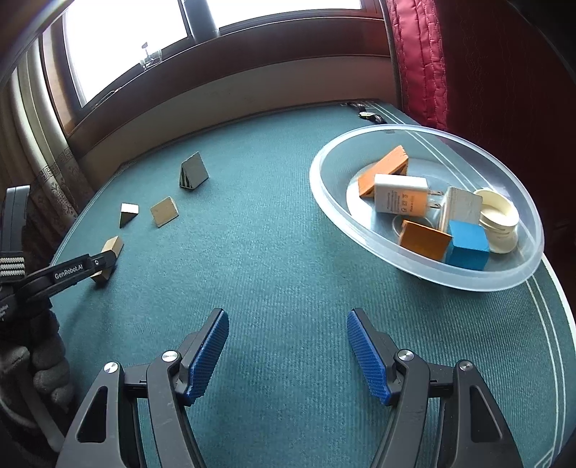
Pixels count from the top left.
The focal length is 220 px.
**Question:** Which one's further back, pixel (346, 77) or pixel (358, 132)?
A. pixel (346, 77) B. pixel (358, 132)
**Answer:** A

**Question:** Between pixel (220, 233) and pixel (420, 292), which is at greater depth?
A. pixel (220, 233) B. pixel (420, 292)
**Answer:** A

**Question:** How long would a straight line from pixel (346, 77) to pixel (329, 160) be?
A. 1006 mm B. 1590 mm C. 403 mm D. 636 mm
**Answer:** C

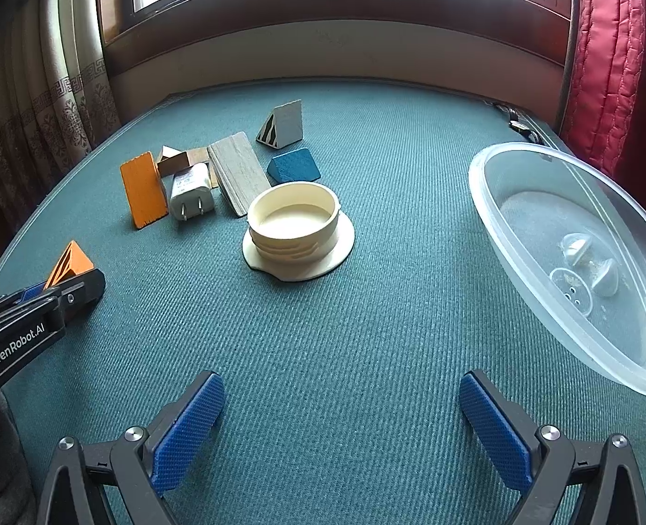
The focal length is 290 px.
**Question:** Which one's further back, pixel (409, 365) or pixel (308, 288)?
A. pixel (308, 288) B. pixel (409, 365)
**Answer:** A

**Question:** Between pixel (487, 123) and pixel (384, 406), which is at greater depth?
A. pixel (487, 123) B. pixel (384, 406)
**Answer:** A

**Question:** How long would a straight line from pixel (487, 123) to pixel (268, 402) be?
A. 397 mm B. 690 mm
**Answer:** A

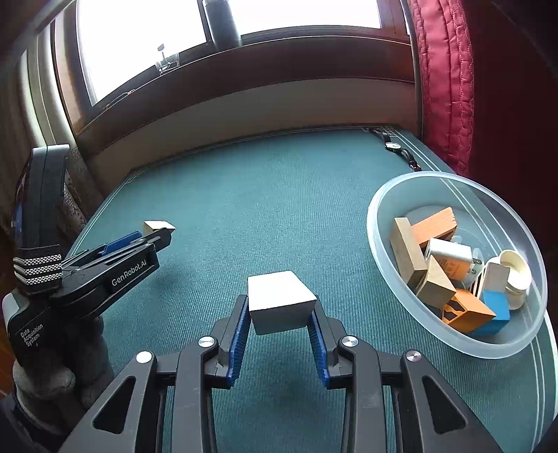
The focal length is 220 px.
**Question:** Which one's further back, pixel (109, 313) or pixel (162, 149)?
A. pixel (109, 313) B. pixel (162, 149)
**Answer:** B

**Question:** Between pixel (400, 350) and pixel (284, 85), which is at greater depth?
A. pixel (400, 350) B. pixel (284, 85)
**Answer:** B

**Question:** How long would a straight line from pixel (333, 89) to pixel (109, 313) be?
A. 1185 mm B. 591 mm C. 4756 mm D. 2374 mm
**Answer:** B

